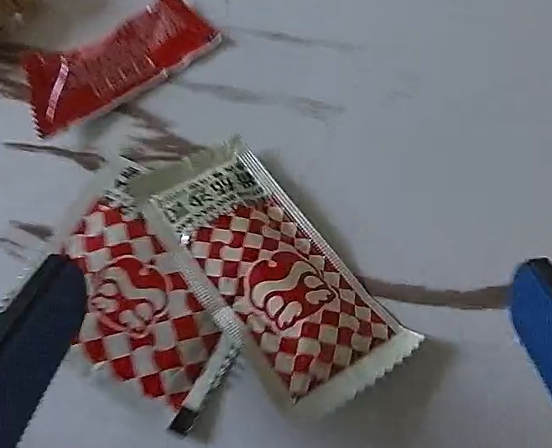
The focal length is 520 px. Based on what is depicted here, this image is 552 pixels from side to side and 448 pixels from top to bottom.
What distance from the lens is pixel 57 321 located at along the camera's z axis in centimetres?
10.1

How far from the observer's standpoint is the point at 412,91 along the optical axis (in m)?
0.18

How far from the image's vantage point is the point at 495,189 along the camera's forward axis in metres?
0.16

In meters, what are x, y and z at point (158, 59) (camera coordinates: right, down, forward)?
(-0.048, -0.065, 0.197)

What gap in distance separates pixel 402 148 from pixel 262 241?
5.6 cm

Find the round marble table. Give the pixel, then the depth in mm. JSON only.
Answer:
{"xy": [467, 79], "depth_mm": 177}

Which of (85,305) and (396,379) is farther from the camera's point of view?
(396,379)

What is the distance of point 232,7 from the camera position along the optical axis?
21.1 centimetres

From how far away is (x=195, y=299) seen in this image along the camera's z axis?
0.490 feet

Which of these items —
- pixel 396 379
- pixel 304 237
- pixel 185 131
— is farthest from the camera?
pixel 185 131

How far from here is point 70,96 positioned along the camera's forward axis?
186mm

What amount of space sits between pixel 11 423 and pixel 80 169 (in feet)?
0.38

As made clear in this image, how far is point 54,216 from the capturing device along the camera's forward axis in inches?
6.75

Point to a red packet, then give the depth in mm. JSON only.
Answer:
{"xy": [119, 62], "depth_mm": 194}

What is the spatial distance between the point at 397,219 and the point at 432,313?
3.2 cm

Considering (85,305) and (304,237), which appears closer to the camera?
(85,305)

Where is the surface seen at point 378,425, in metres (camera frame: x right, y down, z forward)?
(0.026, 0.054, 0.129)

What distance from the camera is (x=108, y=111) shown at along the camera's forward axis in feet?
0.62
